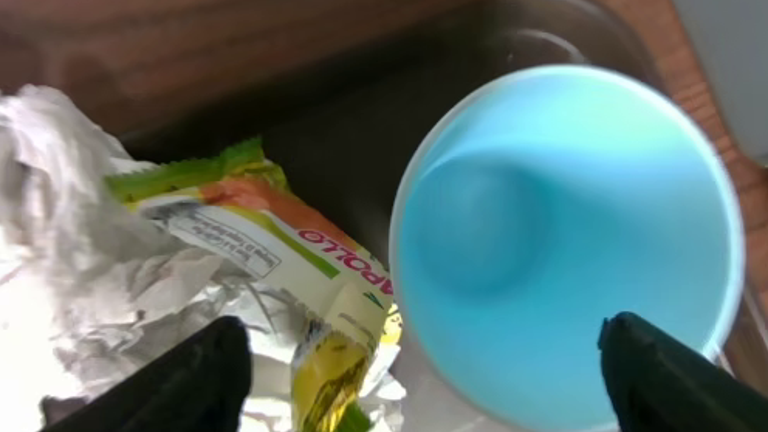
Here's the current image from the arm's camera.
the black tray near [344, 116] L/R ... left
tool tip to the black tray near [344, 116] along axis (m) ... 0.103
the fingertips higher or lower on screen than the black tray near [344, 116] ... lower
